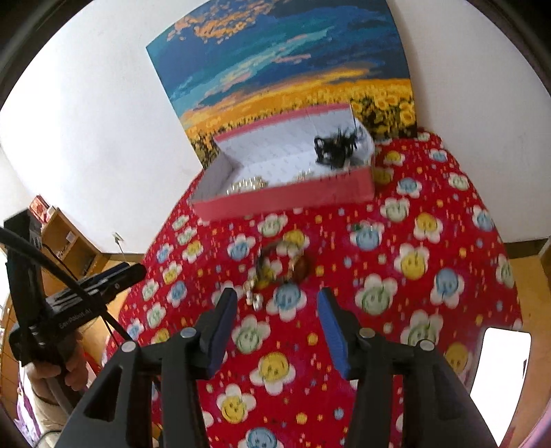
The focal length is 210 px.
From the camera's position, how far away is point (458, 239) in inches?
6.55

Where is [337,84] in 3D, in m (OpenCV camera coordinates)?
(0.106, -0.270, 0.286)

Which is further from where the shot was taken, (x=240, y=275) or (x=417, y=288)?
(x=240, y=275)

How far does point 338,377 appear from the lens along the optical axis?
139mm

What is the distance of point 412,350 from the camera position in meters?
0.063

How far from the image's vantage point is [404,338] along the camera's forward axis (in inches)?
5.43

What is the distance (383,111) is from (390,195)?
188 mm

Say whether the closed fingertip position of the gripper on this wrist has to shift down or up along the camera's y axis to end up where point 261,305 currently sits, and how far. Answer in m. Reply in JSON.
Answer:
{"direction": "down", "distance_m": 0.032}

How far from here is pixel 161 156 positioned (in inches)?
22.04

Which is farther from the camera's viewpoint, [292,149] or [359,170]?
[292,149]

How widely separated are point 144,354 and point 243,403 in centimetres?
13.3

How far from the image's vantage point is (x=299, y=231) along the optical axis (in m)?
0.260

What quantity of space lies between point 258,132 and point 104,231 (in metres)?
1.424

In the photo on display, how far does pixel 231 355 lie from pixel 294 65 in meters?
0.437

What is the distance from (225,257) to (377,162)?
271 millimetres

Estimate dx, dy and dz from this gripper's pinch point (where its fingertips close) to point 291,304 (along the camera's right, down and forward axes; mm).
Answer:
(14, 28, 71)

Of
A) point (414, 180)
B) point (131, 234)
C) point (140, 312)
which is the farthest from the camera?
point (131, 234)

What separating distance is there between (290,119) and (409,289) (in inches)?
12.65

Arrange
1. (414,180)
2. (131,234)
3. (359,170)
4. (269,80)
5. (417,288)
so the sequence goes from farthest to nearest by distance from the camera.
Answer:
(131,234)
(269,80)
(414,180)
(359,170)
(417,288)

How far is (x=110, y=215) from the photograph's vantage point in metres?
0.942

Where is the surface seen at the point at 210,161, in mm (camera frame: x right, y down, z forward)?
(-162, -189, 473)

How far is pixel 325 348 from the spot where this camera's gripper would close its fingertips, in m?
0.077

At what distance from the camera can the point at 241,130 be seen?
0.363 metres

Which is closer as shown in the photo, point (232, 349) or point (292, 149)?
point (232, 349)

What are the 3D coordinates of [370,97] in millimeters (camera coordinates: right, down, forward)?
(164, -250, 284)

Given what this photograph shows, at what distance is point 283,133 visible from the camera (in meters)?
0.359

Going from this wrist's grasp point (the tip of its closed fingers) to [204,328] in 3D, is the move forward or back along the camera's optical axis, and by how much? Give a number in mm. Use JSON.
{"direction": "back", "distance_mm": 49}
